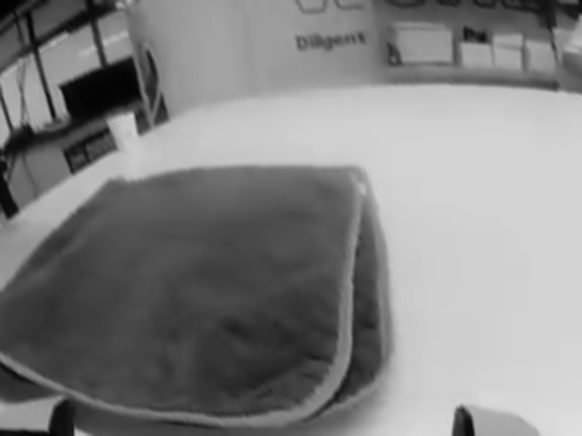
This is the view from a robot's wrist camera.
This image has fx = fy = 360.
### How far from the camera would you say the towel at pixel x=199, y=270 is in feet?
0.8 feet

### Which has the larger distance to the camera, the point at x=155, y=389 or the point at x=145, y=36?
the point at x=145, y=36

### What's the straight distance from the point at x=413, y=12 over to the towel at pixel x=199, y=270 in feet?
8.9 feet

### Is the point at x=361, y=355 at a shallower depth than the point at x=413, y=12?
yep

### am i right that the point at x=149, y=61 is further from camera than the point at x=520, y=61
yep

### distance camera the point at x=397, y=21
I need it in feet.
7.5 feet

